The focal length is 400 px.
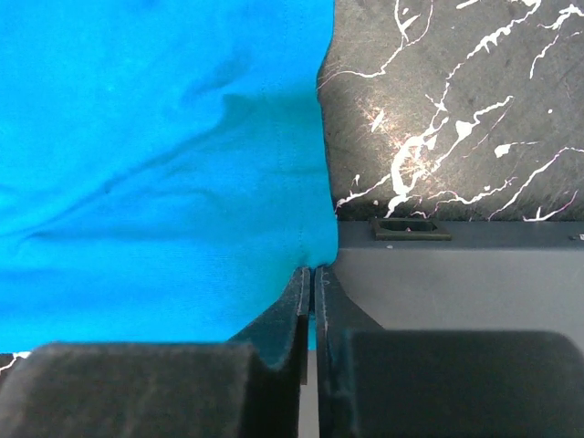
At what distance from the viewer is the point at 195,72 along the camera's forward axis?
167 mm

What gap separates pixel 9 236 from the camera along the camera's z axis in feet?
0.611

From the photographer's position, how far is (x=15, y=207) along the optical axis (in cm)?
18.5

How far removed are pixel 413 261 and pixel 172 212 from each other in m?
0.104

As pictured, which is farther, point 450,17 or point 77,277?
point 77,277

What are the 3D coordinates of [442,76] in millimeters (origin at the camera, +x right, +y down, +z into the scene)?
(66, -62, 169)

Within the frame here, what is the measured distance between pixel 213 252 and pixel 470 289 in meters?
0.106

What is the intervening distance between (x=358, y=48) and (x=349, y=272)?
95 millimetres

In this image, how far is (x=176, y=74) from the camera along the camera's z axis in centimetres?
16.8

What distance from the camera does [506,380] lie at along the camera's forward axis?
0.030 meters

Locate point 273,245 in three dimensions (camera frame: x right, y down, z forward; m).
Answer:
(-0.007, 0.011, 0.165)

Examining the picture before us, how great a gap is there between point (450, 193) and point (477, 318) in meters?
0.060

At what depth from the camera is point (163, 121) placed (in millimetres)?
171

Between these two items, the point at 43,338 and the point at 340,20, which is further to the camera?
the point at 43,338

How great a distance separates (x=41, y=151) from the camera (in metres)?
0.181

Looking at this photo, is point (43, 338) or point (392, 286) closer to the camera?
point (392, 286)

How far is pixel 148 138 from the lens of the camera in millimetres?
173

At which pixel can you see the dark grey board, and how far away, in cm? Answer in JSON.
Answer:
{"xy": [516, 293], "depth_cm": 14.9}
